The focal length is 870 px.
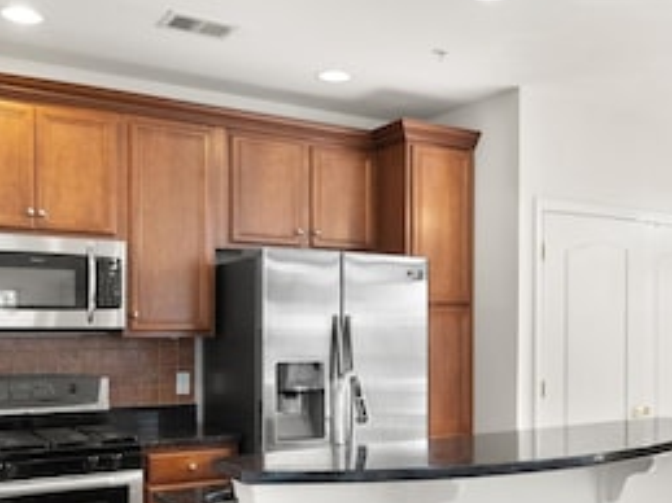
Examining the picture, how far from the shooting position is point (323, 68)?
4.41 metres

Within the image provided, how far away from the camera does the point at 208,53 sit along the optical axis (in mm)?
4250

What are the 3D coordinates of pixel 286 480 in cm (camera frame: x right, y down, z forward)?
(-11, 51, 191)

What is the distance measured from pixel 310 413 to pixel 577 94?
221cm

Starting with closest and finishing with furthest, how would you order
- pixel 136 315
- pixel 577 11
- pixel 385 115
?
pixel 577 11, pixel 136 315, pixel 385 115

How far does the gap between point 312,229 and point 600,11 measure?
1863 mm

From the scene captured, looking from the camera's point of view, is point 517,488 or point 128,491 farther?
point 128,491

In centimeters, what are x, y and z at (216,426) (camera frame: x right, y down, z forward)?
(-60, 90, 443)

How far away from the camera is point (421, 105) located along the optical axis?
16.5 feet

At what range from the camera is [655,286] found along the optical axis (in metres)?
5.14

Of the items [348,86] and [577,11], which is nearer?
[577,11]

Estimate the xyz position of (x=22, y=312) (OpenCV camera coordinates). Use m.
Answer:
(-1.36, 0.28, 3.92)

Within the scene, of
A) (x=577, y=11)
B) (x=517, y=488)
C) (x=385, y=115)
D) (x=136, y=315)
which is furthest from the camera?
(x=385, y=115)

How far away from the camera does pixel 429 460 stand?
2.10 m

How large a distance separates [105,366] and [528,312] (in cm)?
220

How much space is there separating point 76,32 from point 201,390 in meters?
1.83

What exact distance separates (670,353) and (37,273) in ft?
11.8

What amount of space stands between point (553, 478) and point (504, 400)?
87.7 inches

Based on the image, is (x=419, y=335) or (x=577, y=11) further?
(x=419, y=335)

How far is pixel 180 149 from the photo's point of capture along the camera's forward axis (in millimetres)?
4403

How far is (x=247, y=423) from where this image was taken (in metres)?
4.12

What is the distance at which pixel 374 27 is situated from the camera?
3.82 m

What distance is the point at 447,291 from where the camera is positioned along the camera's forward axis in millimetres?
4766
